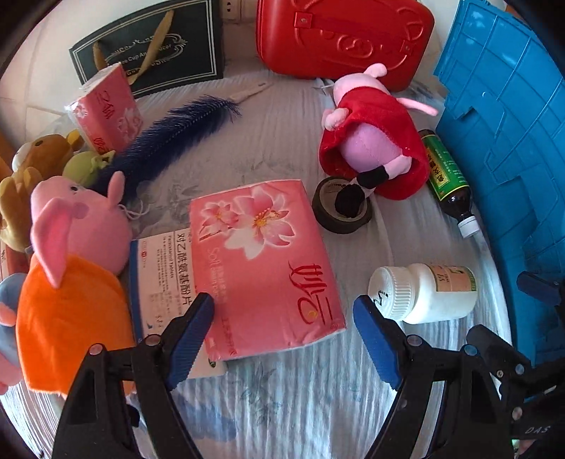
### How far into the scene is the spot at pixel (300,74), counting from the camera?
11.1 in

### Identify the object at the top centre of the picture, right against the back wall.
It is a red plastic case.

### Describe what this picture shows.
A black gripper reaches over a table with a pale covering, where a pink floral pack, plush toys, bottles, a feather, a roll of black tape and other items sit beside a blue crate.

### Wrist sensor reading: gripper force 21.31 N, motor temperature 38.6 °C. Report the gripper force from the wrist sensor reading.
The gripper force is 21.31 N.

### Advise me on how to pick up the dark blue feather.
Grip it lightly by its quill and lift it slowly so the soft barbs are not crushed or bent.

